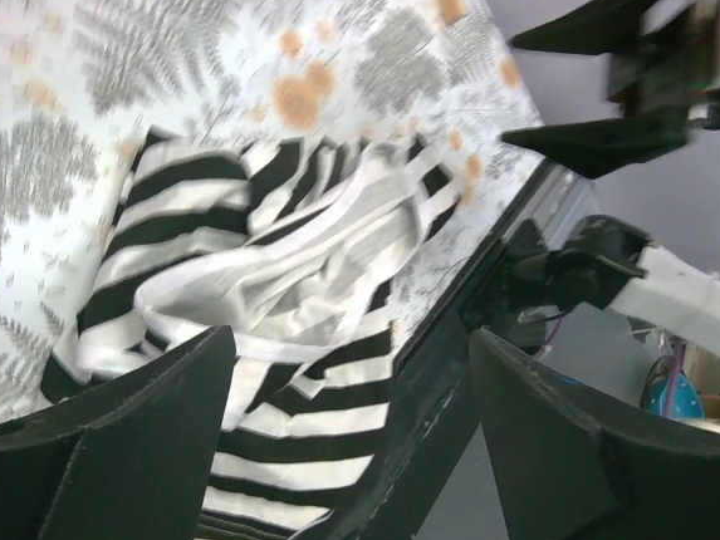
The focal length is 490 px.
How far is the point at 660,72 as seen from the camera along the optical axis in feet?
1.044

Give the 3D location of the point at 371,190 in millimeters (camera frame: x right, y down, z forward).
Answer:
(9, -63, 390)

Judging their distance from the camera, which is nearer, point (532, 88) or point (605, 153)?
point (605, 153)

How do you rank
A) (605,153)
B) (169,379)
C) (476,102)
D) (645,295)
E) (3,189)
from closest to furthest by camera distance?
1. (169,379)
2. (3,189)
3. (605,153)
4. (645,295)
5. (476,102)

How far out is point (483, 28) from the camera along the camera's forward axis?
2.089 feet

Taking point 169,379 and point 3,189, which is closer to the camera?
point 169,379

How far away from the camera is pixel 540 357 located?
0.617 m

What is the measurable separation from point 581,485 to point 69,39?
0.376m

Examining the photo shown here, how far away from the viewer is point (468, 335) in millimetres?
534

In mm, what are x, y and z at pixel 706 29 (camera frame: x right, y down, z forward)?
(203, -141, 290)

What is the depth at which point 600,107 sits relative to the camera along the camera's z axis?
2.283 ft

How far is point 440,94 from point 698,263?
49.7 cm

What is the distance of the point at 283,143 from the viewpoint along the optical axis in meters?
0.353

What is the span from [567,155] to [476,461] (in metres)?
0.326

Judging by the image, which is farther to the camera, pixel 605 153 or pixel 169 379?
pixel 605 153

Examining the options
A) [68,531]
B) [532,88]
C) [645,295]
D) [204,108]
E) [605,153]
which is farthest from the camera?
[532,88]

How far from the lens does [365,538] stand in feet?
1.345

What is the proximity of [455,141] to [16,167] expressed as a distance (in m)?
0.426

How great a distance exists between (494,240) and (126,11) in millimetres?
431

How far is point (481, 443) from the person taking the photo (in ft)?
1.718

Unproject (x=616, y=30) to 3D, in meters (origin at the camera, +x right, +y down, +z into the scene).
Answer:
(0.179, -0.167, 0.346)

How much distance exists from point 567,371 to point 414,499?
31.3 centimetres

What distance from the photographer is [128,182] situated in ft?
1.066
